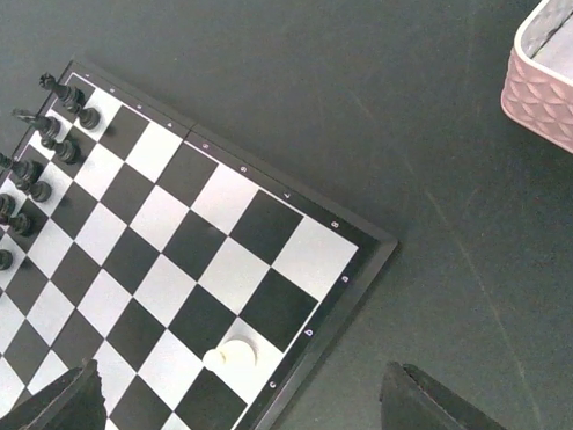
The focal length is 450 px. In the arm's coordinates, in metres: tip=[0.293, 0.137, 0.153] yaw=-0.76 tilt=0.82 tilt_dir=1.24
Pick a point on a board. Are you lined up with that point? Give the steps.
Board: pixel (173, 248)
Spot straight below the gripper: (361, 373)
Offset right in the image ≈ -0.101 m
Offset up in the image ≈ 0.070 m
Image right, in the arm's axes = (cos(yaw), sin(yaw)) = (cos(-0.76), sin(-0.76)) = (0.725, -0.689)
Image up, in the arm's axes = (-sin(yaw), cos(yaw)) = (0.689, 0.725)
Move = offset right × image right + offset up × image up = -0.101 × (0.725, -0.689) + 0.070 × (0.689, 0.725) = (-0.025, 0.120) m
Goal = tip + move = (0.293, 0.137) + (-0.025, 0.120) = (0.268, 0.257) m
Distance to move = √((-0.025)² + 0.120²) = 0.123 m
Lined up (within 0.02 m)? 0.123 ≥ 0.02, so no
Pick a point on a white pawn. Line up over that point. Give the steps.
White pawn: pixel (235, 354)
Spot straight below the gripper: (361, 373)
Offset right in the image ≈ -0.060 m
Offset up in the image ≈ 0.009 m
Image right, in the arm's axes = (cos(yaw), sin(yaw)) = (cos(-0.76), sin(-0.76)) = (0.725, -0.689)
Image up, in the arm's axes = (-sin(yaw), cos(yaw)) = (0.689, 0.725)
Move = offset right × image right + offset up × image up = -0.060 × (0.725, -0.689) + 0.009 × (0.689, 0.725) = (-0.037, 0.048) m
Goal = tip + move = (0.293, 0.137) + (-0.037, 0.048) = (0.256, 0.185) m
Distance to move = √((-0.037)² + 0.048²) = 0.061 m
Already lined up (within 0.02 m)? 0.061 ≥ 0.02, so no
